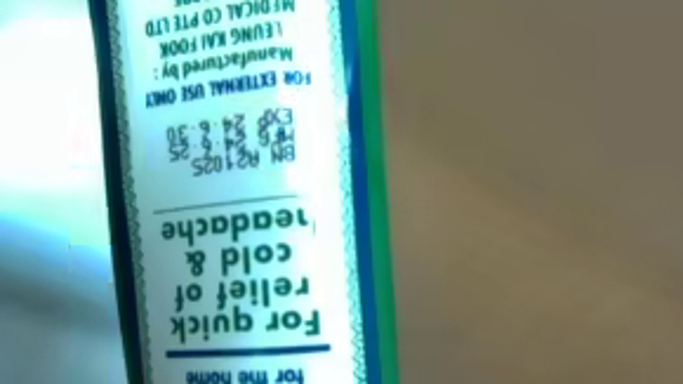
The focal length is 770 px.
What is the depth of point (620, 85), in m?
0.283
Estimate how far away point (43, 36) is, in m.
0.143
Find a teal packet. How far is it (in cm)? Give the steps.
Pixel: (231, 8)
Opposite edges: (121, 315), (391, 299)
Size in pixels = sqrt((391 - 121)^2 + (315 - 299)^2) = 270 px
True size: about 2.4 cm
Depth = focal length * true size / size in pixels = 770 * 2.4 / 270 = 6.8 cm
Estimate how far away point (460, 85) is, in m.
0.294
